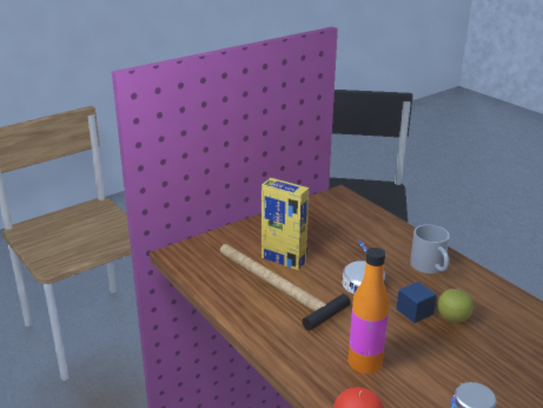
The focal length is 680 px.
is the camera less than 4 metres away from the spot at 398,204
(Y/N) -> Y.
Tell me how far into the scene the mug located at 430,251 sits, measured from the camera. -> 1.44 metres.
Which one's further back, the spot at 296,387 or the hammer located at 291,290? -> Probably the hammer located at 291,290.
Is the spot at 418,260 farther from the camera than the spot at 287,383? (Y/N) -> Y.
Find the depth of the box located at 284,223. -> That's 1.43 metres.
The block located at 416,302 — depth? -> Roughly 1.29 metres.
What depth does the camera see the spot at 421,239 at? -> It's 1.44 metres away.
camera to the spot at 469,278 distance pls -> 1.45 metres from the camera.
